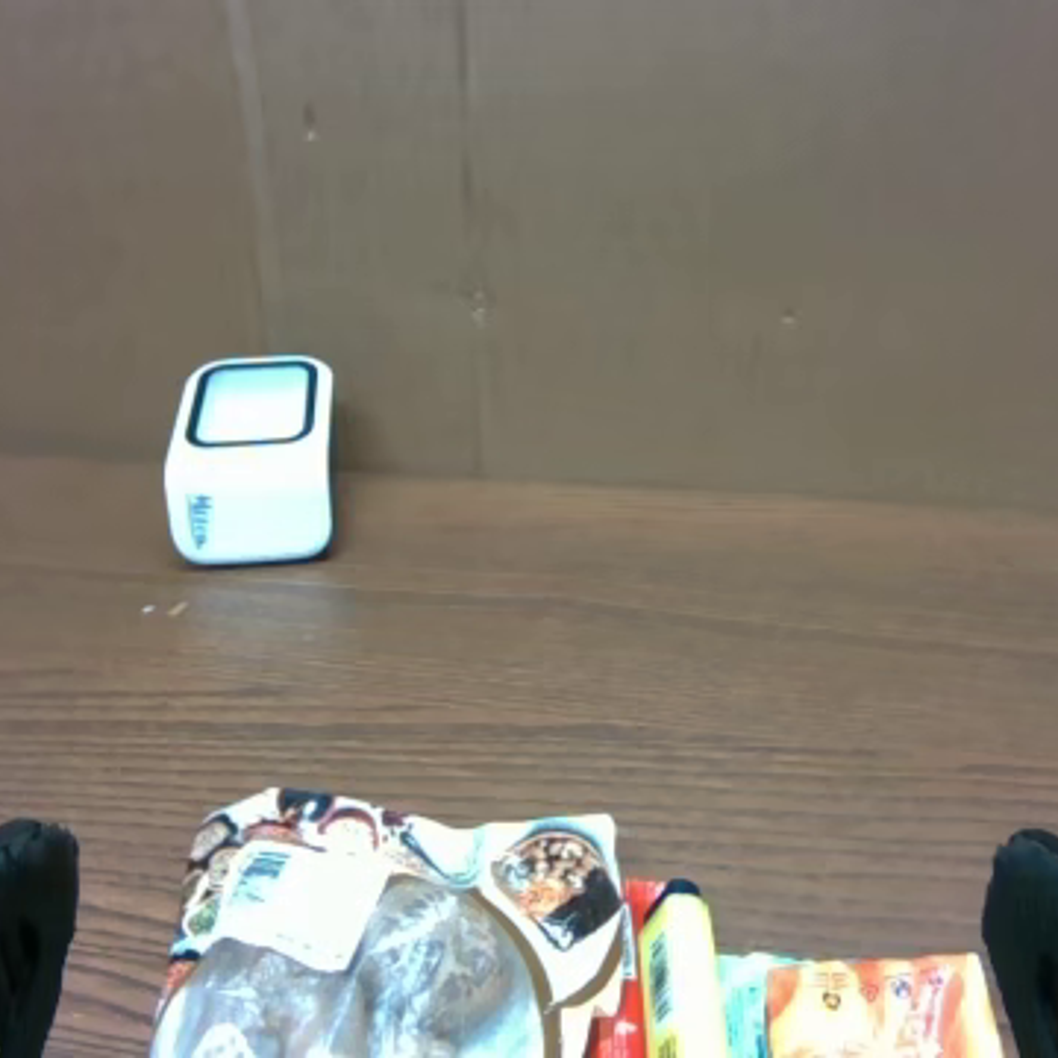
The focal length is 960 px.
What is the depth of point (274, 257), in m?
0.62
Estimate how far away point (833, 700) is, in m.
0.42
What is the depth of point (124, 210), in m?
0.63
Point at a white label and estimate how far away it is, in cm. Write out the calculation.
Location: (304, 894)
Opposite edges: (282, 952), (317, 852)
Span in pixels = sqrt((317 - 282)^2 + (952 - 852)^2) = 106 px
True span ≈ 3.2 cm
Distance = focal length * true span / span in pixels = 960 * 3.2 / 106 = 29.0 cm
